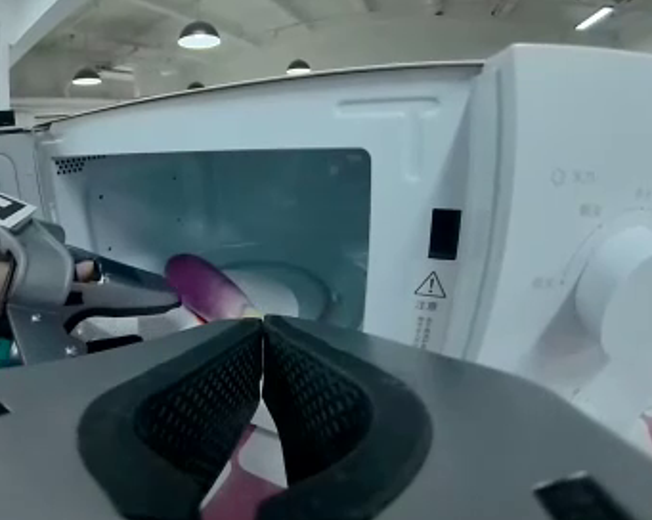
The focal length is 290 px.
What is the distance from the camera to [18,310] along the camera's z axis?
95mm

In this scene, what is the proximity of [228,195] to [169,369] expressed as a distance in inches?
15.63

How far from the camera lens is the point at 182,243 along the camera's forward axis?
0.400 m

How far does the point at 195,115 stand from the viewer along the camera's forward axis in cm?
12.5

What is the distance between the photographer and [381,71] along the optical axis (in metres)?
0.098

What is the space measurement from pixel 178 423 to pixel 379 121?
0.123 m

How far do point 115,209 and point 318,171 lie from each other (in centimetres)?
26.2

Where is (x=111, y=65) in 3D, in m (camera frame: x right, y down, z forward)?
(-3.596, -3.125, 3.252)

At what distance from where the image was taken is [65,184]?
0.197m

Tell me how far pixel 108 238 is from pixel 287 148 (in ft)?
0.903

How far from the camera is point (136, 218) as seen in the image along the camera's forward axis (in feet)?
1.027

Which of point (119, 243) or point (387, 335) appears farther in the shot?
point (119, 243)

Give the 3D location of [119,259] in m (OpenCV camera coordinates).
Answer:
(-0.241, 0.012, 0.295)

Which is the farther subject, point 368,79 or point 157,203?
point 157,203

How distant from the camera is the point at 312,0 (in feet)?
11.213

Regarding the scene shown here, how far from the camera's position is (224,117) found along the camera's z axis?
12.2cm

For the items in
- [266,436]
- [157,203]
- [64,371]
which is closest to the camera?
[64,371]
